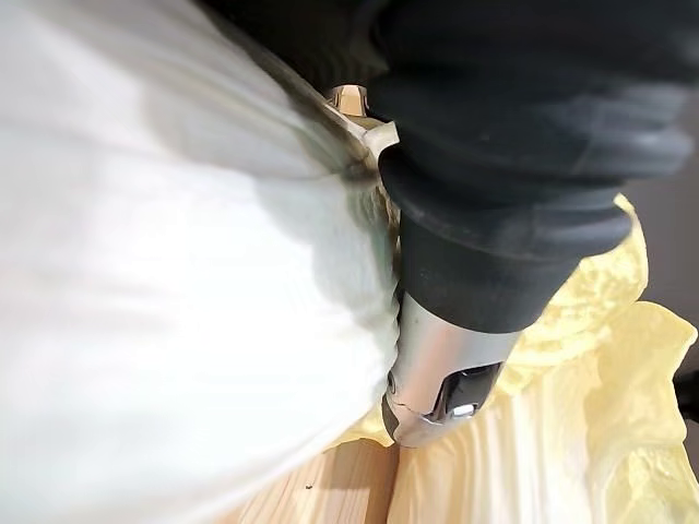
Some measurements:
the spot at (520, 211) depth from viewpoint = 2.6 in
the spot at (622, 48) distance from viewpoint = 1.8 in
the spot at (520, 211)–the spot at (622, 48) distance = 1.1 in
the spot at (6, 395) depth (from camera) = 2.4 in
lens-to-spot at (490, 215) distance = 2.6 in
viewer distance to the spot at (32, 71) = 2.5 in
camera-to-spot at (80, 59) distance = 2.6 in
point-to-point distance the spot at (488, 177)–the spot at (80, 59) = 3.4 in
